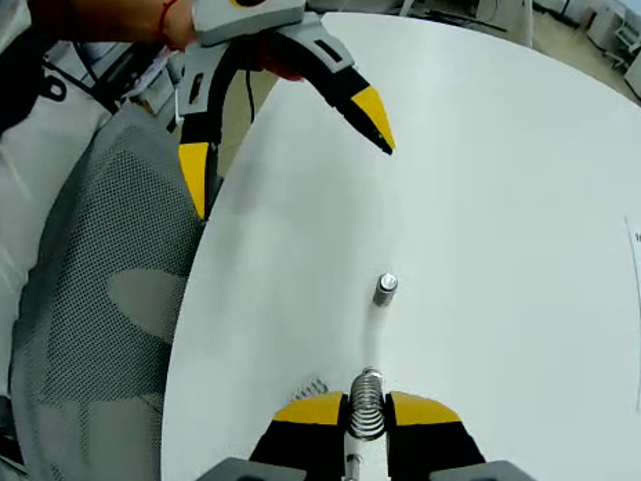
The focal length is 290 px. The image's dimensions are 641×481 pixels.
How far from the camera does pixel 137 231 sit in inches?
11.17

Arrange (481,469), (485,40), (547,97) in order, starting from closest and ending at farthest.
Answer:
(481,469)
(547,97)
(485,40)

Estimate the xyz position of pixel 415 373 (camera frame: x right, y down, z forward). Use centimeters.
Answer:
(8.2, 11.9, 23.0)

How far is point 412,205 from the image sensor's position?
300 mm

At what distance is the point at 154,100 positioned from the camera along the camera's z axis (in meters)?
1.351

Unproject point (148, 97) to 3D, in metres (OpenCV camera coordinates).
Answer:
(-1.000, -0.802, 1.291)

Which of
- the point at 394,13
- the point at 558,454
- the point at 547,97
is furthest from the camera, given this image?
the point at 394,13

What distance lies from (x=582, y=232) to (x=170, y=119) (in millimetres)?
1886

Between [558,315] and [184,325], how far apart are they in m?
0.401

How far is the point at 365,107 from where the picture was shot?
0.597ft

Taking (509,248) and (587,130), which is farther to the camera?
(587,130)

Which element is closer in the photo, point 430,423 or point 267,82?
point 430,423

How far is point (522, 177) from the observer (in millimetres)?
300

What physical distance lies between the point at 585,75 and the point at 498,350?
29.03 inches

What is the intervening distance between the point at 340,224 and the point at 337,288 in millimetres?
68

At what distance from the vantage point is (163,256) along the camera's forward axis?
1.028ft

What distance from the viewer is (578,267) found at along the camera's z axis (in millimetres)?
242

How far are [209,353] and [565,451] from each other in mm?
393

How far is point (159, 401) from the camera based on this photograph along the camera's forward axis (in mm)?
274

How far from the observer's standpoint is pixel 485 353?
0.743 feet

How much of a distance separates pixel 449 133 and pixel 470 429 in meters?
0.349

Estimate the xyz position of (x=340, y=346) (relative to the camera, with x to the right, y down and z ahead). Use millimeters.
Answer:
(16, 95, 250)

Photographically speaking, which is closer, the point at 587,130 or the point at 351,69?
the point at 351,69
